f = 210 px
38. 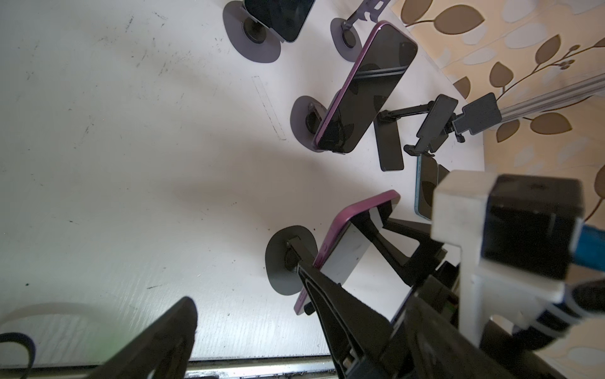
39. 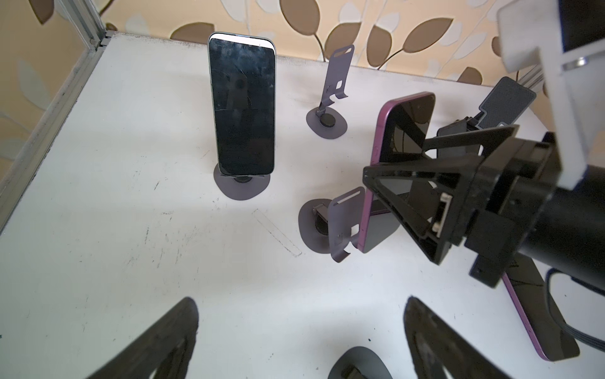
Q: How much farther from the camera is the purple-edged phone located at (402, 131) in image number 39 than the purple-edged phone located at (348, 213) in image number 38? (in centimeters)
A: 3.2 cm.
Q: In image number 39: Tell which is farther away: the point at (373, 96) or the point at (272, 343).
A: The point at (373, 96).
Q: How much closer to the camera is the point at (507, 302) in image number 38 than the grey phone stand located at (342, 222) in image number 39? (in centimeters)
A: 16.1 cm.
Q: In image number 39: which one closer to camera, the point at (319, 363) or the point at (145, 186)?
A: The point at (319, 363).
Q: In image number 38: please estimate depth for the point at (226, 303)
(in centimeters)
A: 23.6 cm.
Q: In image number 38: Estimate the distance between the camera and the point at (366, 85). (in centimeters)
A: 25.0 cm.
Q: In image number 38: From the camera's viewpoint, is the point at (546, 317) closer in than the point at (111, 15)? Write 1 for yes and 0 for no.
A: 1
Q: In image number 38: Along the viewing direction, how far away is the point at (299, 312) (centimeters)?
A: 22.9 cm.
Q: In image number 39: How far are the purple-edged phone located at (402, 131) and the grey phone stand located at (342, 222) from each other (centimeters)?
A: 12.6 cm.
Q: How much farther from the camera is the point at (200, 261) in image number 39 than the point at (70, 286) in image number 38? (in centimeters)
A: 9.5 cm.
